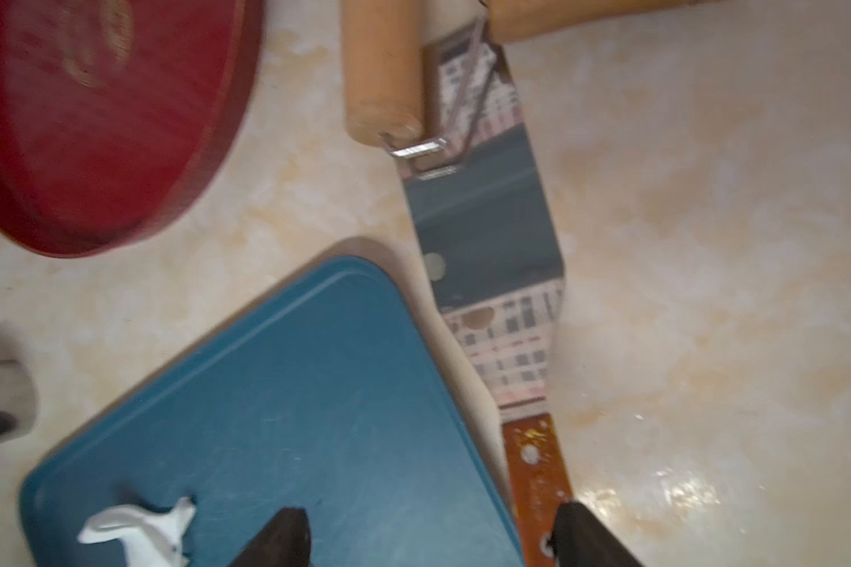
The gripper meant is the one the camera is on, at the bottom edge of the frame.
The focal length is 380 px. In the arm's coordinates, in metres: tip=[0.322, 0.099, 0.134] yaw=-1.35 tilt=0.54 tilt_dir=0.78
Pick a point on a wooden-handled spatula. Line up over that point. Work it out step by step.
Wooden-handled spatula: pixel (532, 467)
Where the gripper would land: (494, 416)
Error right in the picture ≈ 0.022 m
Error up in the picture ≈ -0.005 m
Picture right, in the arm's axes = (cos(yaw), sin(yaw)) = (cos(-1.35), sin(-1.35)) = (0.219, -0.976)
Picture up, in the arm's axes = (-sin(yaw), cos(yaw)) = (0.976, 0.219)
Move = error right × picture right + error up × picture up = 0.022 × (0.219, -0.976) + (-0.005) × (0.976, 0.219) = (0.000, -0.023) m
New position = tip + move = (0.322, 0.099) + (0.000, -0.023) = (0.322, 0.076) m
Distance to move = √(0.000² + (-0.023)²) = 0.023 m
Lined up before moving (within 0.02 m)? 0.023 ≥ 0.02, so no
